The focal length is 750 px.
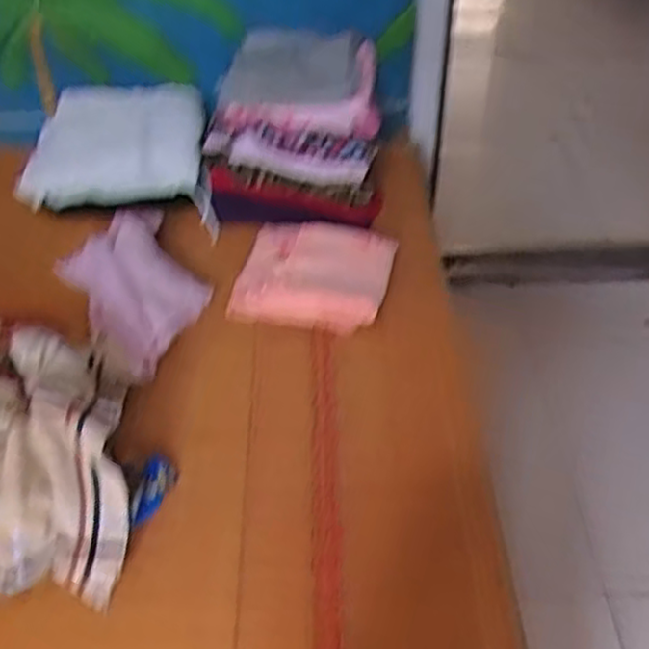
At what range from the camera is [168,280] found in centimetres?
95.2

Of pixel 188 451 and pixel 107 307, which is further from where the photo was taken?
pixel 107 307

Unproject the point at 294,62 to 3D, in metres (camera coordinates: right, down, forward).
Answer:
(-0.040, -0.342, 0.981)

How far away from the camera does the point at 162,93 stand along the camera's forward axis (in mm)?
1082

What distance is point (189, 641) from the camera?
636mm

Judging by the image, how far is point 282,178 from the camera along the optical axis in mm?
1041

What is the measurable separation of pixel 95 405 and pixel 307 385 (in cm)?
24.2

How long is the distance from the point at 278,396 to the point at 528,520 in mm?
693

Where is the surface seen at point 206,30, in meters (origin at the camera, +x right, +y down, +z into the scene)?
(-0.167, -0.416, 1.063)

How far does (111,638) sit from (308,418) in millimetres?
289

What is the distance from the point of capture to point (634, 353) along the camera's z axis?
1.695m

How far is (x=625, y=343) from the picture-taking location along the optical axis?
67.62 inches

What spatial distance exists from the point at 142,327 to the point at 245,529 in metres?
0.300

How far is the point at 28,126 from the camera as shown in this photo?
1.153 m

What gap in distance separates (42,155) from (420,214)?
55.3cm

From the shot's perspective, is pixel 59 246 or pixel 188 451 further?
pixel 59 246

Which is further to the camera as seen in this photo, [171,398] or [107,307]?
[107,307]

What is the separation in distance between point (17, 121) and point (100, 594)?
800 millimetres

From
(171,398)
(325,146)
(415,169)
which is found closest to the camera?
(171,398)

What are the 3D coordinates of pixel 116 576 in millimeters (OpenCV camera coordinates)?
(-191, 230, 680)

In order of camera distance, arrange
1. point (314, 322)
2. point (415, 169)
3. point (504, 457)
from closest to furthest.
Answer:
1. point (314, 322)
2. point (415, 169)
3. point (504, 457)

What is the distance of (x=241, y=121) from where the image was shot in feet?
3.348

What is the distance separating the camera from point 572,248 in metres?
1.863
